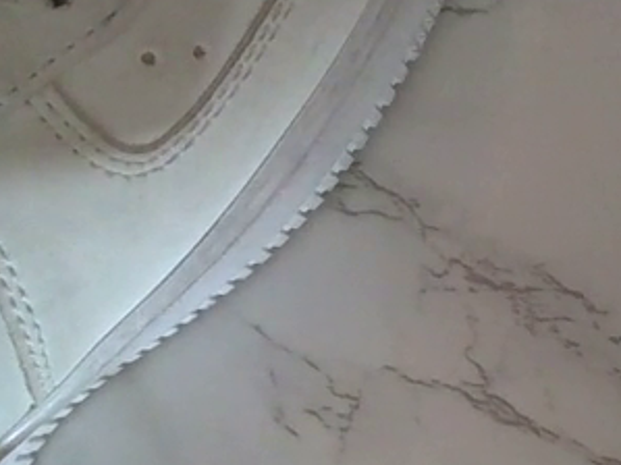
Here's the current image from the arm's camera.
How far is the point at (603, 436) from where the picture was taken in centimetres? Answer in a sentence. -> The point at (603, 436) sits 13.9 centimeters from the camera.
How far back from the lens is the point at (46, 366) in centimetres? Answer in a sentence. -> The point at (46, 366) has a depth from the camera of 12.4 centimeters.
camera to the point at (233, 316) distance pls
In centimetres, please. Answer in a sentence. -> By my estimate, the point at (233, 316) is 16.4 centimeters from the camera.
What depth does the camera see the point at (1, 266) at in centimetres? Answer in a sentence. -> The estimated depth of the point at (1, 266) from the camera is 11.2 centimeters.
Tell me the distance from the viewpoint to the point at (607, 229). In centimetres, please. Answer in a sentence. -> The point at (607, 229) appears at a camera distance of 14.4 centimeters.
